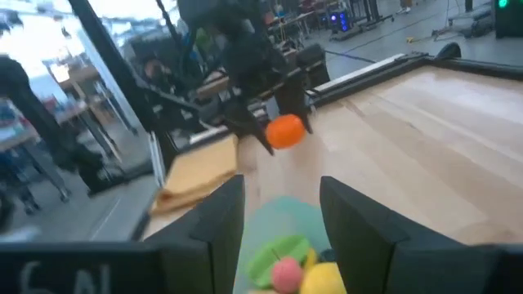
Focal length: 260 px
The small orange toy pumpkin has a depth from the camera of 33.8 centimeters.
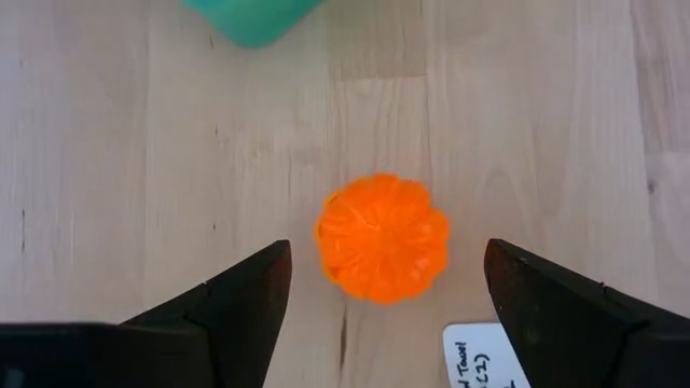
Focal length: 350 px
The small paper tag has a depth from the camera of 13.6 centimeters.
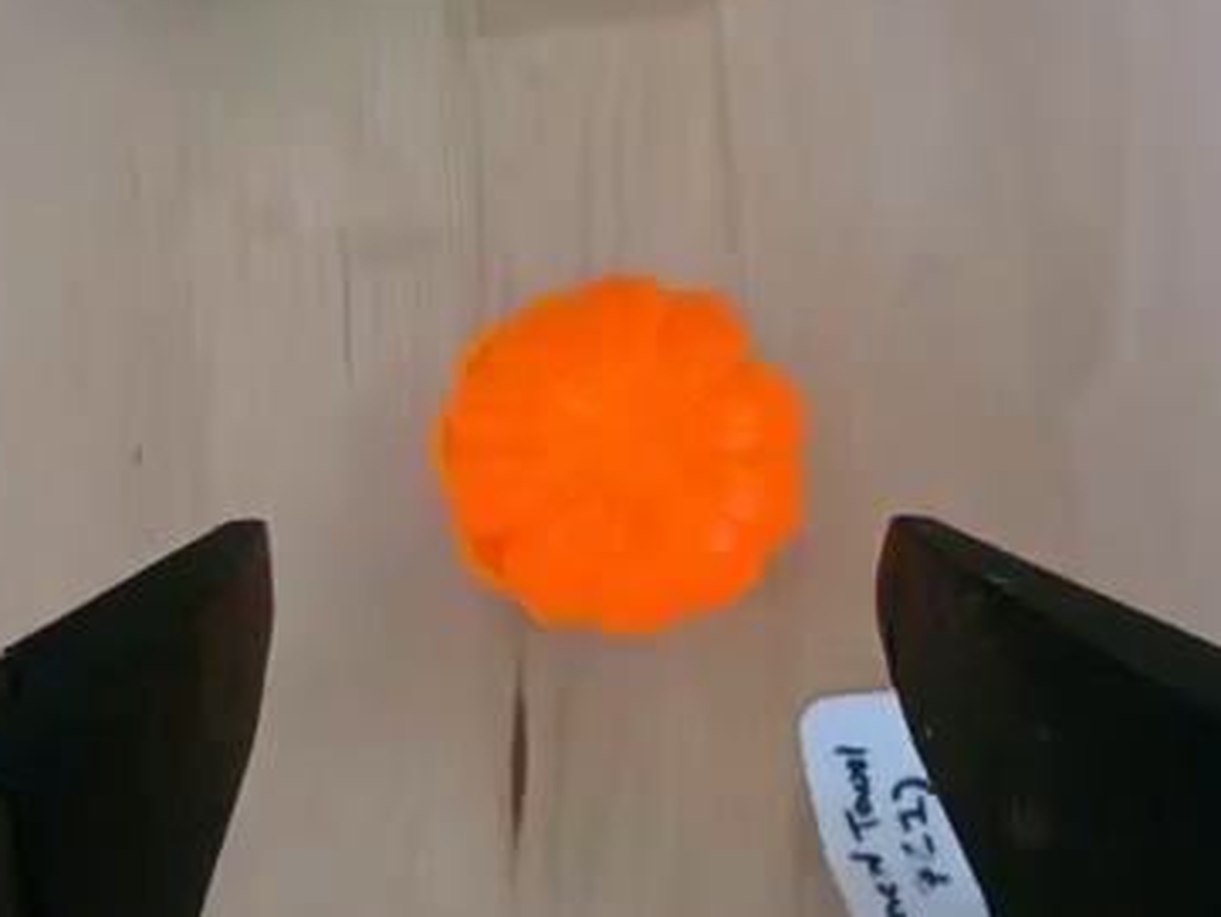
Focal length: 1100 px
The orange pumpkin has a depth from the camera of 14.9 centimeters.
